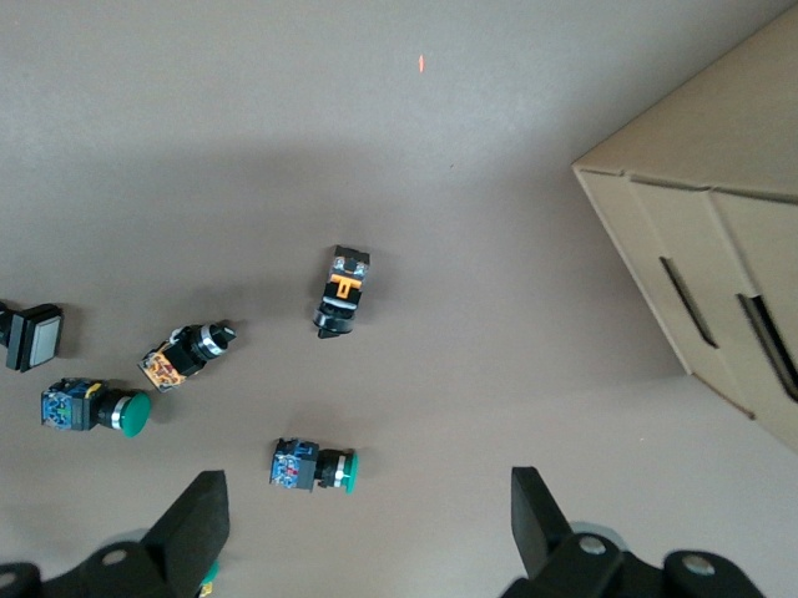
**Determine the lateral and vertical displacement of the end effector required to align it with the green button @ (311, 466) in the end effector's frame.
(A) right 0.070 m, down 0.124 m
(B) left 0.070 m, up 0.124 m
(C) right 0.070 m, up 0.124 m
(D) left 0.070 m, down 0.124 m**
(D) left 0.070 m, down 0.124 m

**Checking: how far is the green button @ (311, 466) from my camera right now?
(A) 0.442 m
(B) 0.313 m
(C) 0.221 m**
(A) 0.442 m

